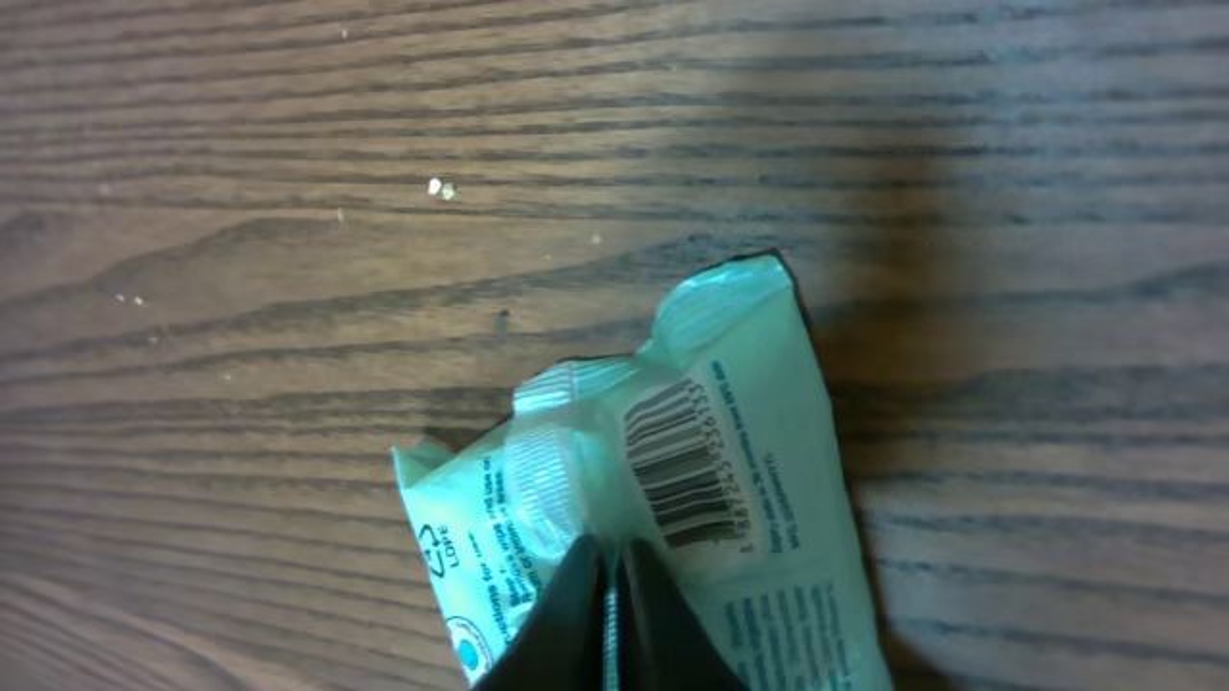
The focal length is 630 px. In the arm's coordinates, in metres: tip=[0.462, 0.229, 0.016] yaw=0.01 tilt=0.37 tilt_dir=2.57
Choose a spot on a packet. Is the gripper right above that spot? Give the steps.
Packet: at (769, 540)
Where the gripper would land: (649, 500)
Offset right in the image ≈ 0.023 m
Offset up in the image ≈ 0.007 m (measured in the arm's xy plane; from this camera angle, the point appears below the landing spot)
Image right, in the arm's axes = (cos(yaw), sin(yaw)) = (cos(0.01), sin(0.01)) = (1.000, 0.010)
Image up, in the arm's axes = (-sin(yaw), cos(yaw)) = (-0.010, 1.000)
Move = offset right × image right + offset up × image up = 0.023 × (1.000, 0.010) + 0.007 × (-0.010, 1.000) = (0.023, 0.007) m
New position = tip + move = (0.462, 0.229) + (0.023, 0.007) = (0.485, 0.236) m
Length of the move = √(0.023² + 0.007²) = 0.024 m
Lined up (within 0.02 m)? 0.024 ≥ 0.02, so no
